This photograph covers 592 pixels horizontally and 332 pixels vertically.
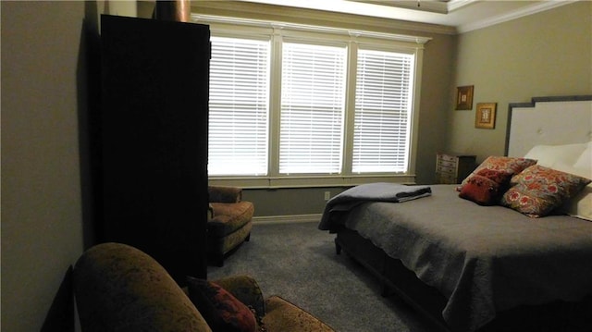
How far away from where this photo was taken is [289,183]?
4727mm

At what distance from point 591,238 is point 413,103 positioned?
122 inches

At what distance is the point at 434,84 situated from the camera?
516 cm

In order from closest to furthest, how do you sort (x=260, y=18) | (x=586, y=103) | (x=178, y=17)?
(x=178, y=17) → (x=586, y=103) → (x=260, y=18)

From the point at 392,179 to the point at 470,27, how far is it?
85.9 inches

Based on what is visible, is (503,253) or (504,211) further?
(504,211)

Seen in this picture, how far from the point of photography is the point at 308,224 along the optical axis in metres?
4.75

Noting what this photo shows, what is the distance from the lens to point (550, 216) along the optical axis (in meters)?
2.68

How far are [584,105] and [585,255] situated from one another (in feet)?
6.30

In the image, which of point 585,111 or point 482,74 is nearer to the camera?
point 585,111

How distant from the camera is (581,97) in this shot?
3.45 m

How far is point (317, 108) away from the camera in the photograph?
4715 millimetres

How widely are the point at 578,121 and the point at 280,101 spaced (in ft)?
9.85

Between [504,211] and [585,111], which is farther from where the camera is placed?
[585,111]

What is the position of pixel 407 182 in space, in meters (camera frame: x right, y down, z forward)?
(1.54, 0.23, 5.23)

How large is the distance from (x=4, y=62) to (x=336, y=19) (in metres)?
4.30

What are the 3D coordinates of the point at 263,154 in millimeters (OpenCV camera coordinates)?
(-401, -135, 4617)

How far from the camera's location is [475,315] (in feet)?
6.25

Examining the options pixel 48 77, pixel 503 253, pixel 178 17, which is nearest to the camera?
pixel 48 77

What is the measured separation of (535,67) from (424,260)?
2.91 m

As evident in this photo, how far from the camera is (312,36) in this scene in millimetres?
4539

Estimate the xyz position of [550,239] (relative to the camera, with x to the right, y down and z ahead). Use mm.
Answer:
(1445, 420, 2146)

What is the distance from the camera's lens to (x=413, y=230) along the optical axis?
248 cm
